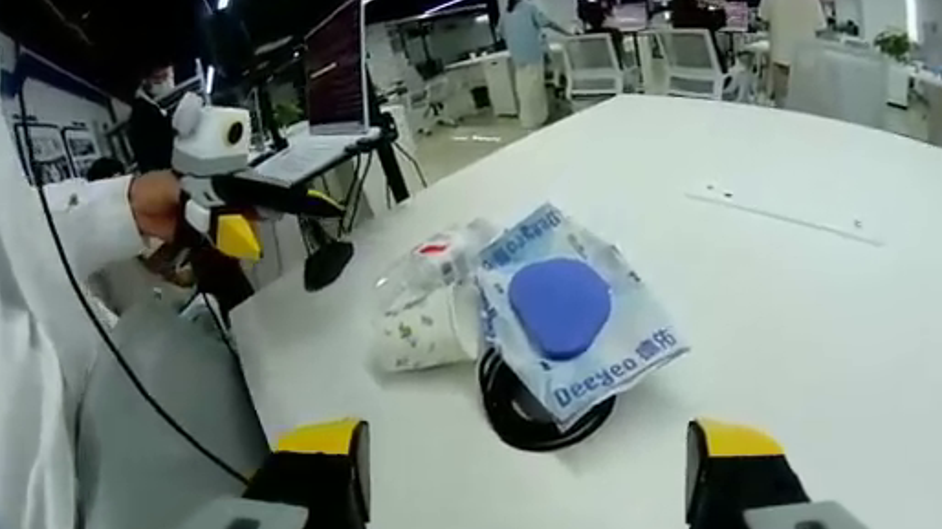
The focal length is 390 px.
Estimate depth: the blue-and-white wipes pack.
0.339 m
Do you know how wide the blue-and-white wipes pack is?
0.123 m
